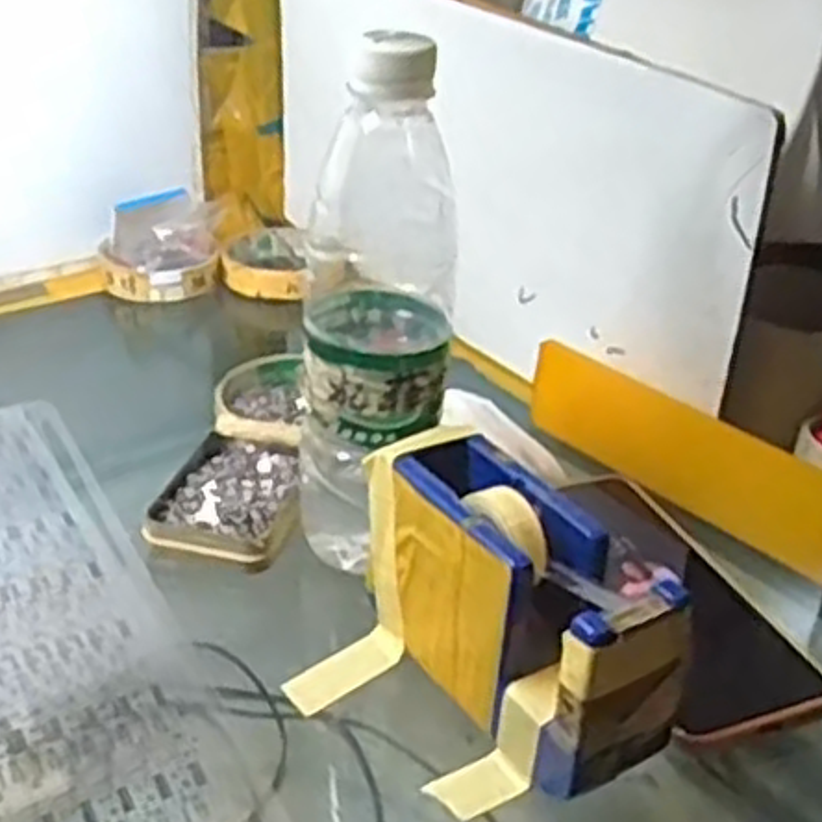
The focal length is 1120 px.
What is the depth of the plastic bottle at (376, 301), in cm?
46.1
